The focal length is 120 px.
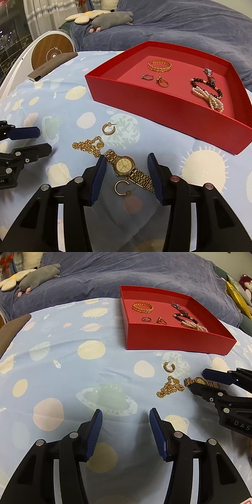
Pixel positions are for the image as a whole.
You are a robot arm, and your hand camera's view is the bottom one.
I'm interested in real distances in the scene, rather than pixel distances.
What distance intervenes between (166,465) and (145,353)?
0.16 metres

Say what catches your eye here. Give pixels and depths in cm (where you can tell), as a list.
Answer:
- dark flat case (3,343)
- grey plush animal (38,276)
- flower-shaped cushion (12,281)
- red-and-white plush toy (248,285)
- light blue sheet (52,376): 15.2 cm
- yellow cushion (239,296)

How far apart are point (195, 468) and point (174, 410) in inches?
3.29

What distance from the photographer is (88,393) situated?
14.2 cm

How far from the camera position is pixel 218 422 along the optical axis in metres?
0.13

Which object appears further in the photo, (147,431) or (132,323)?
(132,323)

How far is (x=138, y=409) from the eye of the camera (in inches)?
5.35

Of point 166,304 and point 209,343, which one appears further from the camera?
point 166,304

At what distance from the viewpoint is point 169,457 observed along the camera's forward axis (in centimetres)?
6.1

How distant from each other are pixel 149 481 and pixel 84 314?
332 millimetres

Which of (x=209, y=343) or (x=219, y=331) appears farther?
(x=219, y=331)

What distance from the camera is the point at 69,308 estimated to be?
0.891 ft

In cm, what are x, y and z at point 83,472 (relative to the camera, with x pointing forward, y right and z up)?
(9.0, -4.4, -9.8)

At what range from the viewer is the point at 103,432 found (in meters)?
0.12

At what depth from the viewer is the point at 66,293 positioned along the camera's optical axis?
569 millimetres

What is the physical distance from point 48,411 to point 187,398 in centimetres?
18.4

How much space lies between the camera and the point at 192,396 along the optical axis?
150mm

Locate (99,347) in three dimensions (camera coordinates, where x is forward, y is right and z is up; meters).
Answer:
(0.186, -0.043, 0.049)
